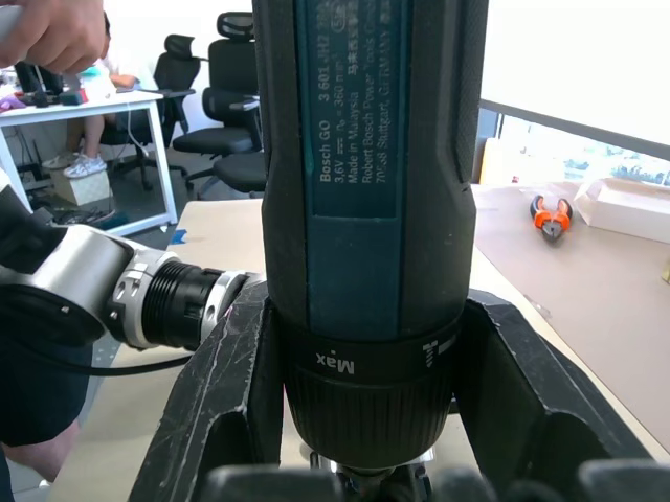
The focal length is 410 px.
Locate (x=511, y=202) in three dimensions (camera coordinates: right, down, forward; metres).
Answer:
(0.293, -0.077, 0.680)

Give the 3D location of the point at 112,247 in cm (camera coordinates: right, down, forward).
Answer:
(-14.7, -0.1, 26.8)

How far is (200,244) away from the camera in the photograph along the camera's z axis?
540 millimetres

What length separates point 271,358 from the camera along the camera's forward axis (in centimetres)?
7.1

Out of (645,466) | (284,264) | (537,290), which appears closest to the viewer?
(645,466)

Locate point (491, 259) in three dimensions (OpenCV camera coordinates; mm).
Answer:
(188, 14, 493)

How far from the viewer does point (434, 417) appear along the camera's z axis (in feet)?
0.272

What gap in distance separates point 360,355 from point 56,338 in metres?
0.258

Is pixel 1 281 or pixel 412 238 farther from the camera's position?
pixel 1 281

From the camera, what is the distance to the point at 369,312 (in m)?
0.066

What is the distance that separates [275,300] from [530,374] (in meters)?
0.043

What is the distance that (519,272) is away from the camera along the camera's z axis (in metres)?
0.465

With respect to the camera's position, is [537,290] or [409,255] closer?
[409,255]

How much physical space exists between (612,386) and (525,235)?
28.2 centimetres

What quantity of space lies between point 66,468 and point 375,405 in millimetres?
280

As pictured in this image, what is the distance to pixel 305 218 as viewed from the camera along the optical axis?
6.4 centimetres

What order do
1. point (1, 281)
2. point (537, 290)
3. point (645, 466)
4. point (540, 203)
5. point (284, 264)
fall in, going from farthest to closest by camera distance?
1. point (540, 203)
2. point (537, 290)
3. point (1, 281)
4. point (284, 264)
5. point (645, 466)

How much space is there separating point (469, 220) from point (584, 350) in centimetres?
34.5

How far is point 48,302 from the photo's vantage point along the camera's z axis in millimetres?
238

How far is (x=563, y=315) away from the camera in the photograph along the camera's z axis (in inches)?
15.26

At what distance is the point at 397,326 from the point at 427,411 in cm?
2.4

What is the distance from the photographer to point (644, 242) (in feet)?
1.734
